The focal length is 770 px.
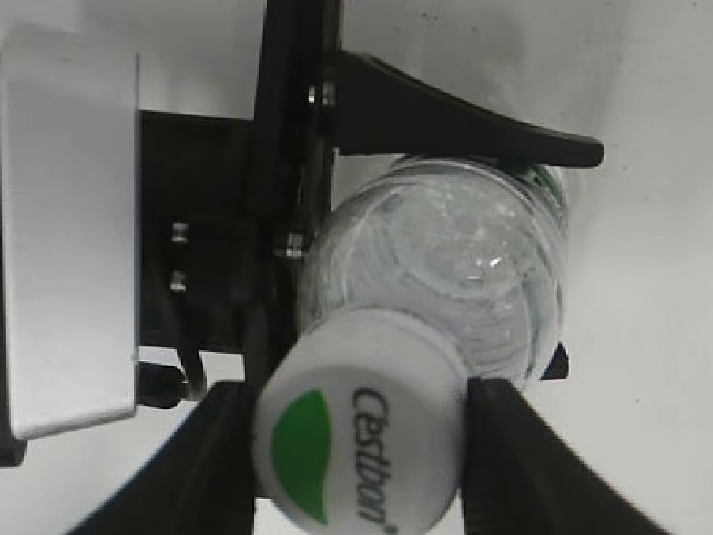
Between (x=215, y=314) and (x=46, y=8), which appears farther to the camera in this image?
(x=46, y=8)

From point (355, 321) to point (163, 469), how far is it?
0.111ft

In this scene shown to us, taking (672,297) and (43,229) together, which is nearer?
(43,229)

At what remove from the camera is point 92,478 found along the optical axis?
1.198 feet

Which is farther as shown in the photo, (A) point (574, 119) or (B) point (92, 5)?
(B) point (92, 5)

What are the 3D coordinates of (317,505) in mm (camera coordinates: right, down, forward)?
(-5, 32, 105)

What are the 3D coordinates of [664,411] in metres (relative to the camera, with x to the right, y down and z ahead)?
(0.107, 0.050, 0.269)

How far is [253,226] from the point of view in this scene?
178mm

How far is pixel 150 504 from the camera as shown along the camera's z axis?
0.083 m

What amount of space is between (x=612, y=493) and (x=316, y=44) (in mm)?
140

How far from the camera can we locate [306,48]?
19.3 centimetres

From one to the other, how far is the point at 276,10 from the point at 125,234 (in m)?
0.086

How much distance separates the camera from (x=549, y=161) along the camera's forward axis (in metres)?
0.193

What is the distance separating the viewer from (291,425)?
0.104 m

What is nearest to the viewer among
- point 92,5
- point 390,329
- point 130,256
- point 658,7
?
point 390,329

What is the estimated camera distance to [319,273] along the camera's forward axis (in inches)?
6.42

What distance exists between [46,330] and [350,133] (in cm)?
8.8

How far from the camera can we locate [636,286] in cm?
26.0

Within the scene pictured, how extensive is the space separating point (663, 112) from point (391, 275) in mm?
139

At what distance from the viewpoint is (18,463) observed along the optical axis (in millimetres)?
144

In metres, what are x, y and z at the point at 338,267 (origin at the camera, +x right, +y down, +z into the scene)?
(-0.004, 0.000, 0.157)

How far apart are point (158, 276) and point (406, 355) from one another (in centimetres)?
9.2

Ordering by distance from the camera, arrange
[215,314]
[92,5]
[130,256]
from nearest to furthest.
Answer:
[130,256]
[215,314]
[92,5]
